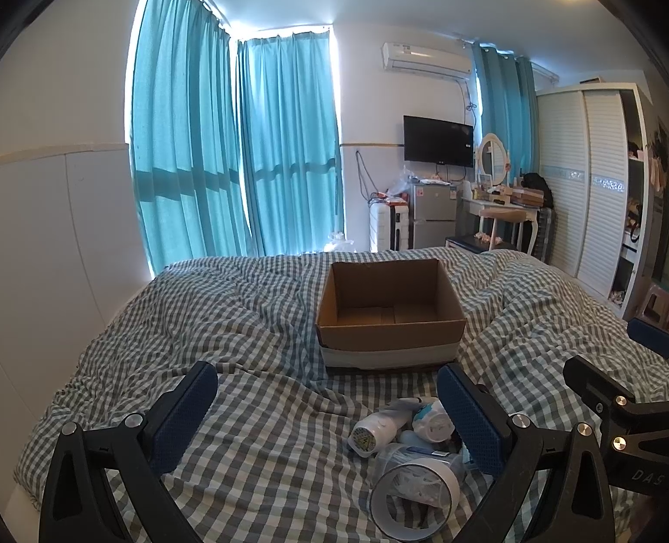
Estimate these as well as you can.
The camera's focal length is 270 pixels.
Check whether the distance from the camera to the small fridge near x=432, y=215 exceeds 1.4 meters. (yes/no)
yes

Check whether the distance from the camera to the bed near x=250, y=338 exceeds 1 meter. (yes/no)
no

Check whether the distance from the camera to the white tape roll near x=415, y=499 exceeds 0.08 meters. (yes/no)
yes

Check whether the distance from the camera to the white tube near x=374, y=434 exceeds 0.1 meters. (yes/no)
yes

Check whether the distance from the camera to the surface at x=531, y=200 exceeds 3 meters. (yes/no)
no

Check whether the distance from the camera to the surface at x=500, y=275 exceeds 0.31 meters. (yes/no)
yes

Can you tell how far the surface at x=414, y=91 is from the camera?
Looks like 2.0 meters.

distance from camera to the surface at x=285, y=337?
Roughly 0.5 meters from the viewpoint.

